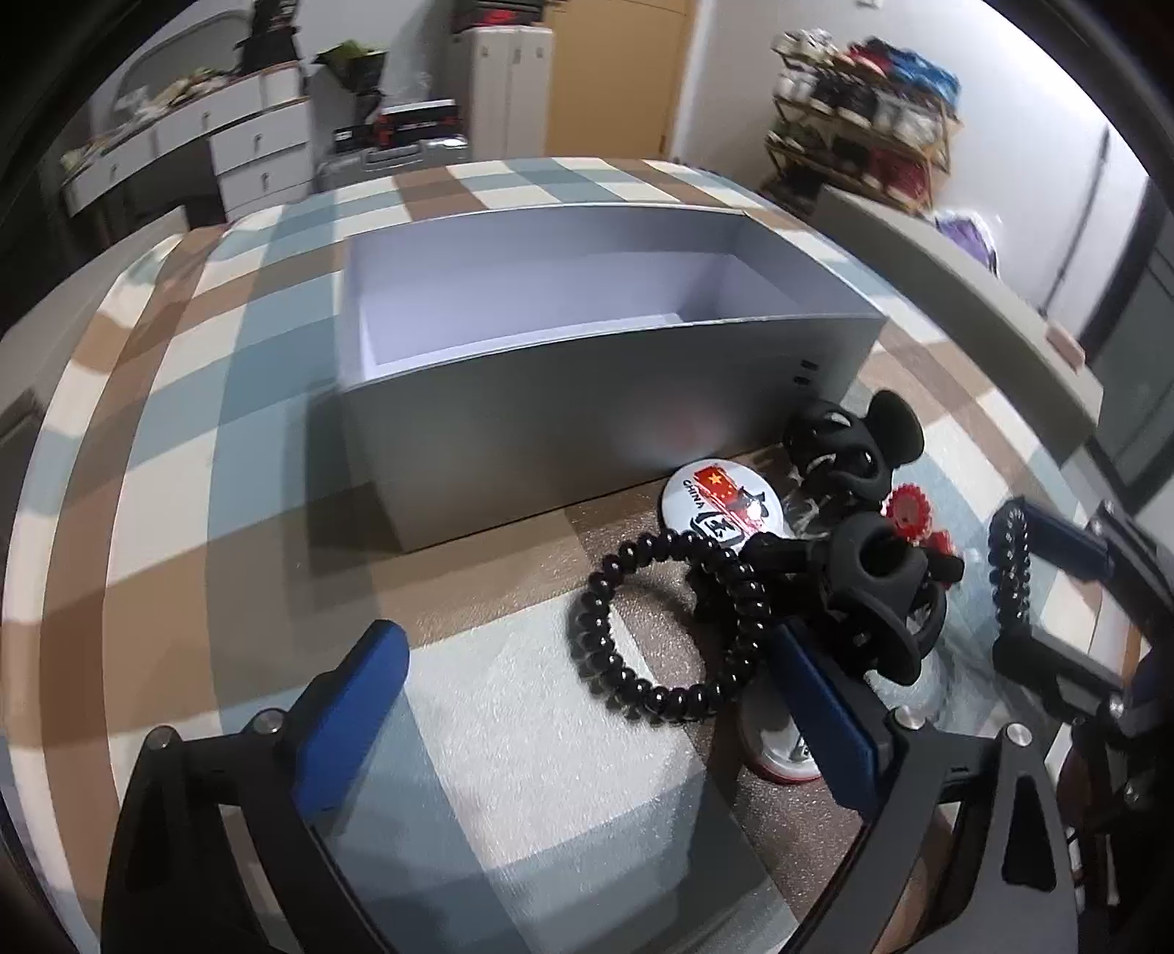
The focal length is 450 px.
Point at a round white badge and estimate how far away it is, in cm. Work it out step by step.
Pixel: (723, 503)
Edges: (665, 483), (787, 524)
Size in the image = √((787 - 665)² + (524 - 483)²) = 129 px
Actual size ≈ 4.4 cm
Distance = focal length · actual size / size in the image = 450 · 4.4 / 129 = 15.3 cm
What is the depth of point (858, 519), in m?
0.106
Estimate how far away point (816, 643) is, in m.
0.092
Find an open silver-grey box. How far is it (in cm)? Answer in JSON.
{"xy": [558, 412], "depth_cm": 11.9}
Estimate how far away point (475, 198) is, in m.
0.322
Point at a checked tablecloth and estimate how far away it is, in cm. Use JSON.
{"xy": [243, 412], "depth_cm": 15.7}
